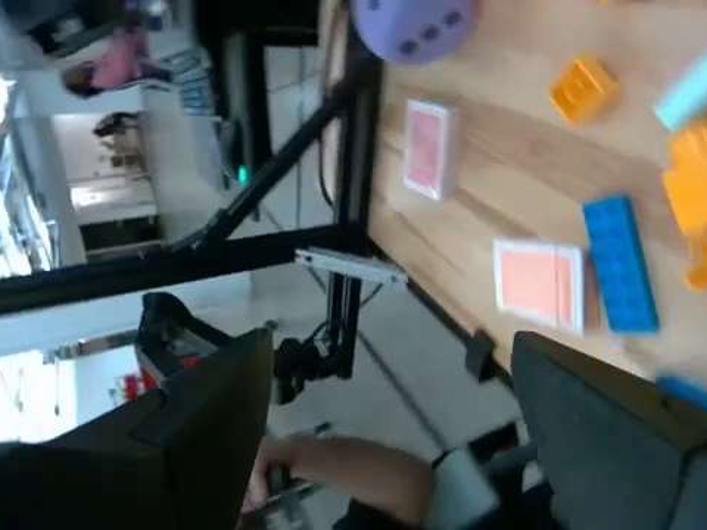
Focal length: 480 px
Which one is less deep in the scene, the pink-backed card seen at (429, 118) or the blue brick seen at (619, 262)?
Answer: the blue brick
